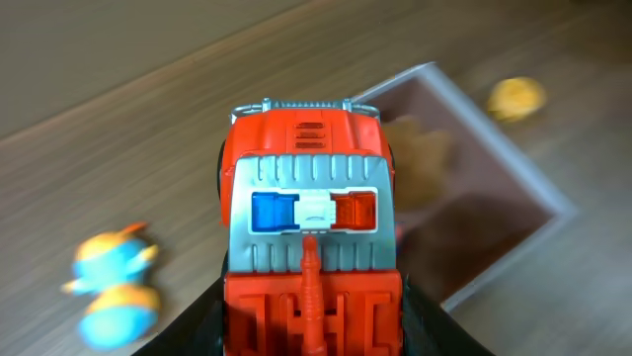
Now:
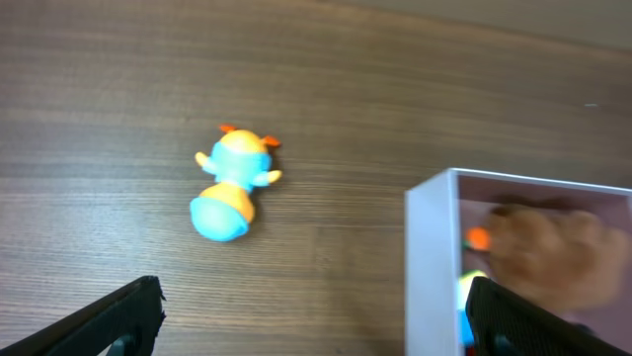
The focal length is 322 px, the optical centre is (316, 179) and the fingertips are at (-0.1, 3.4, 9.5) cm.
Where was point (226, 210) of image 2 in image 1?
[112, 313]
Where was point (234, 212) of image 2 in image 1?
[124, 309]
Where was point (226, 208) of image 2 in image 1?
[111, 311]
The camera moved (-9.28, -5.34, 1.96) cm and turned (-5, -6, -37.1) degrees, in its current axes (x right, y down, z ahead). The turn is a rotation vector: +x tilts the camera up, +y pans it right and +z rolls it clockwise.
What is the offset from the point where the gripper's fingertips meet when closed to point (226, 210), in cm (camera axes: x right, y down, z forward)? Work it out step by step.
In image 1: (112, 313)
Lens distortion: small
Without the rotation = (112, 313) rotated by (5, 6, 37.1) degrees = (130, 149)
Shift in x = 130 - 226 = -96 px
Pixels from centre = 130 - 316 = -186 px
Depth = (focal length * move right - pixels from centre * move ahead) / shift = (322 * (-9.28) - (-186) * 1.96) / (-96) = (-2988.16 - (-364.56)) / (-96) = -2623.6 / (-96) = 27.3 cm
Right of the camera = (x - centre x) * depth / focal length = (226 - 316) * 27.3 / 322 = -7.6 cm
Down from the camera = (y - centre y) * depth / focal length = (210 - 179) * 27.3 / 322 = 2.6 cm
Offset = (right, down, depth) - fingertips = (-7.6, 2.6, 27.3) - (-0.1, 3.4, 9.5) = (-7.5, -0.8, 17.8) cm
Between the fingers? no
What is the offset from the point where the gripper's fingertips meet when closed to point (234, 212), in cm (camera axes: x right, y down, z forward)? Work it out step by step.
In image 1: (124, 309)
Lens distortion: small
Without the rotation = (124, 309) rotated by (5, 6, 37.1) degrees = (140, 152)
Shift in x = 140 - 234 = -94 px
Pixels from centre = 140 - 316 = -176 px
Depth = (focal length * move right - pixels from centre * move ahead) / shift = (322 * (-9.28) - (-176) * 1.96) / (-94) = (-2988.16 - (-344.96)) / (-94) = -2643.2 / (-94) = 28.1 cm
Right of the camera = (x - centre x) * depth / focal length = (234 - 316) * 28.1 / 322 = -7.2 cm
Down from the camera = (y - centre y) * depth / focal length = (212 - 179) * 28.1 / 322 = 2.9 cm
Offset = (right, down, depth) - fingertips = (-7.2, 2.9, 28.1) - (-0.1, 3.4, 9.5) = (-7.1, -0.5, 18.6) cm
Between the fingers? no
